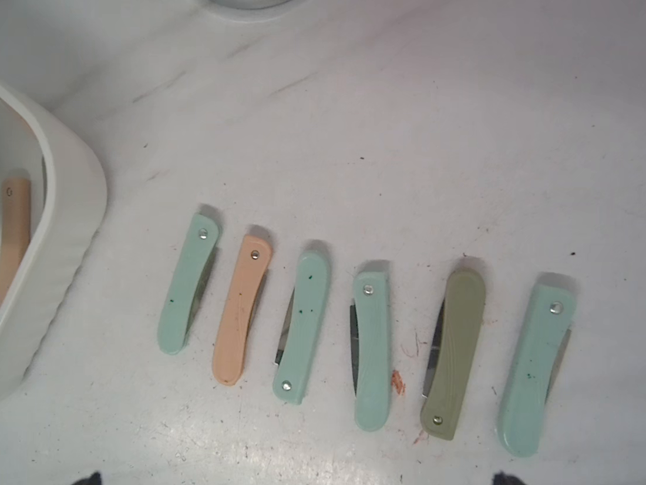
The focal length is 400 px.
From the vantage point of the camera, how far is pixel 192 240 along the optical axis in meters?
0.274

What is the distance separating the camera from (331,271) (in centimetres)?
26.6

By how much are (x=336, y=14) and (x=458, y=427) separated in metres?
0.259

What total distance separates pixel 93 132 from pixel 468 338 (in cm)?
29.7

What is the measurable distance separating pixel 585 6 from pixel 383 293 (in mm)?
189

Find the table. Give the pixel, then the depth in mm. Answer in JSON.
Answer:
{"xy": [599, 106], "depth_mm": 245}

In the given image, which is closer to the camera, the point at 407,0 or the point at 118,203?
the point at 407,0

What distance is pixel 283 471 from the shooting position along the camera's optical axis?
10.64 inches

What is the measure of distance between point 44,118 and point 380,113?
0.210 meters

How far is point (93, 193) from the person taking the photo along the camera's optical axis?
0.264 meters

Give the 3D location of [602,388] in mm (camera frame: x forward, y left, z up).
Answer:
(243, -165, -82)

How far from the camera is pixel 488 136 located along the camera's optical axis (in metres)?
0.253

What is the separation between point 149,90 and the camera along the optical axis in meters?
0.284

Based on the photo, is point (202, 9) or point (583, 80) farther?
point (202, 9)

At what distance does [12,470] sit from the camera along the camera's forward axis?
11.97 inches

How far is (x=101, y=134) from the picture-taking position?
290 mm

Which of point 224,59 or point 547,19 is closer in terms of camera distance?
point 547,19

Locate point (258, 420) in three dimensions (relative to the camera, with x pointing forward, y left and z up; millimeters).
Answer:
(273, 47, -120)
